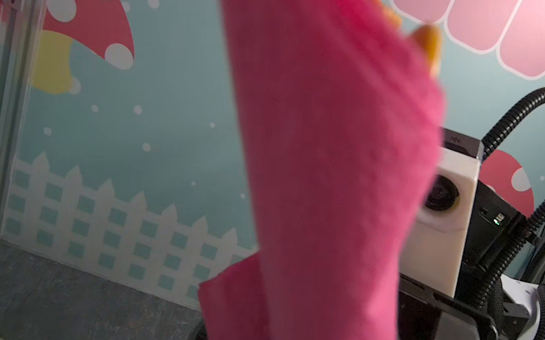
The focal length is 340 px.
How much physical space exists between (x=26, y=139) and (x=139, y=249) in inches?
10.46

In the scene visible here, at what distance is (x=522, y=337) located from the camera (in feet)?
0.248

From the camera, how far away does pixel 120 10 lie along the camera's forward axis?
1.997ft

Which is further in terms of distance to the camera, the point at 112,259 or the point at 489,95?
the point at 112,259

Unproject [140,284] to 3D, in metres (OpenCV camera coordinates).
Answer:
(-0.252, 0.212, 0.781)

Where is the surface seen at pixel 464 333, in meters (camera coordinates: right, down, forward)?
(0.089, 0.072, 0.145)

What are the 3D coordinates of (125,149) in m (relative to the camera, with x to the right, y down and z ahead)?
(-0.254, -0.039, 0.689)

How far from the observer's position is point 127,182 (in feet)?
2.327

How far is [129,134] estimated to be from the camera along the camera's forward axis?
26.66 inches

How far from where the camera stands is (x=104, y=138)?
27.13 inches

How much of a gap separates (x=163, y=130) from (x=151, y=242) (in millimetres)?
218

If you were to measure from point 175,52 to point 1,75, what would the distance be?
0.275 meters

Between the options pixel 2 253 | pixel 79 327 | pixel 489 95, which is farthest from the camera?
pixel 2 253

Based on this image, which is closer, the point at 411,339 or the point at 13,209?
the point at 411,339

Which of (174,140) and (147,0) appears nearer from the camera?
(147,0)

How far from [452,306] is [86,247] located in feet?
2.458

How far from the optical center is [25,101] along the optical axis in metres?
0.690

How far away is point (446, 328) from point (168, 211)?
0.626 m

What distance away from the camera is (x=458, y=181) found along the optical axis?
13.8 cm

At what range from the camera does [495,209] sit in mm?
208

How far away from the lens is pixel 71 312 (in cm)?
65.2

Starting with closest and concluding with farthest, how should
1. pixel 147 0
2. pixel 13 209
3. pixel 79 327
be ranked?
pixel 147 0, pixel 79 327, pixel 13 209
